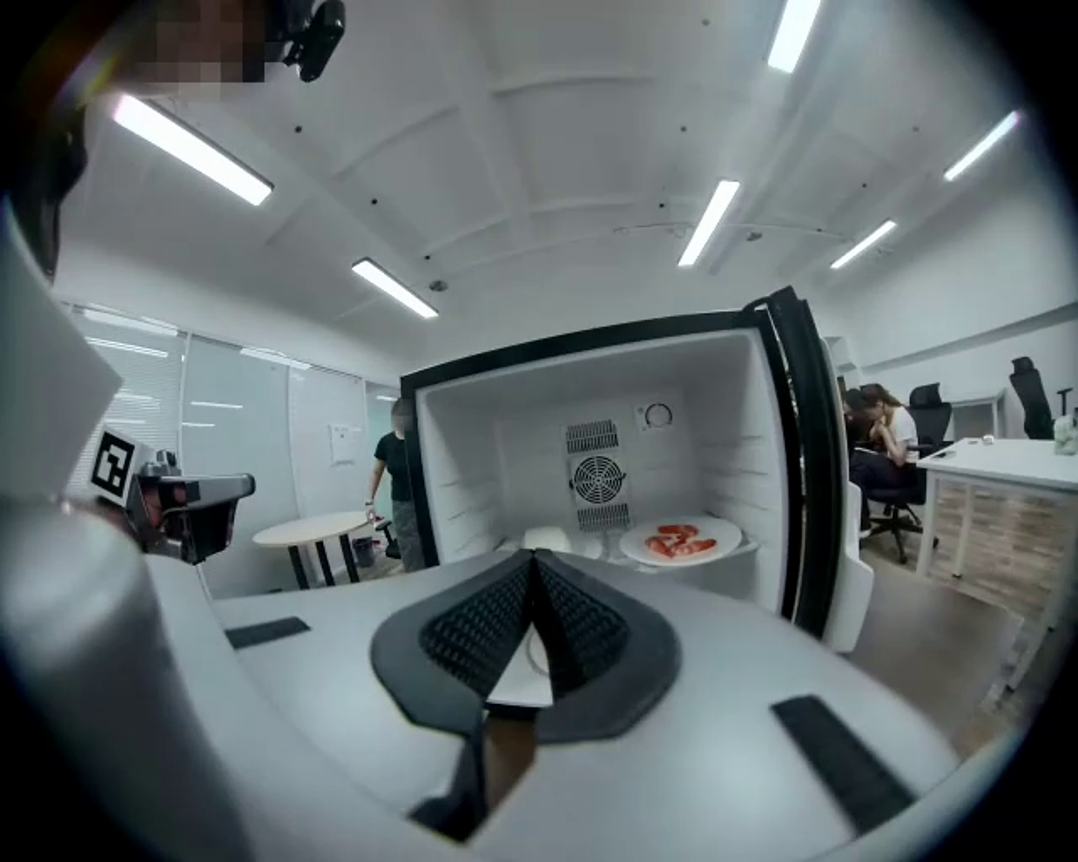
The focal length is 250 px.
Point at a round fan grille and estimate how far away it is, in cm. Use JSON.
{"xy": [597, 480], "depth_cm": 44.2}
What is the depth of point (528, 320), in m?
3.614
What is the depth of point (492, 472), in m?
0.427
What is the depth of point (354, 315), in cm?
295.4
